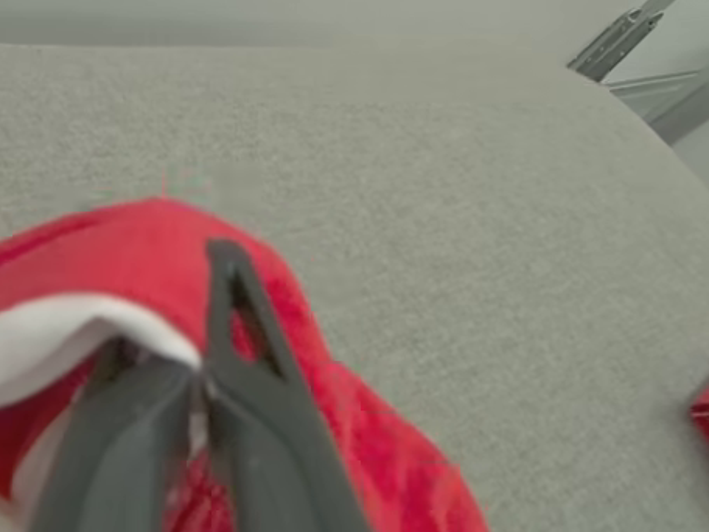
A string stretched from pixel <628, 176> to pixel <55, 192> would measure 35 cm.
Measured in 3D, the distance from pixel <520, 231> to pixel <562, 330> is 5 cm.
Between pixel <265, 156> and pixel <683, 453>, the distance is 20 cm.
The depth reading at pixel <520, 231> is 36 cm.
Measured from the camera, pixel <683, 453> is 34 cm away.
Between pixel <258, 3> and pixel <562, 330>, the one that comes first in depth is pixel <562, 330>.
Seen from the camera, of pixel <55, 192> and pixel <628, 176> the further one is pixel <628, 176>.
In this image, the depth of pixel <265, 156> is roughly 29 cm.
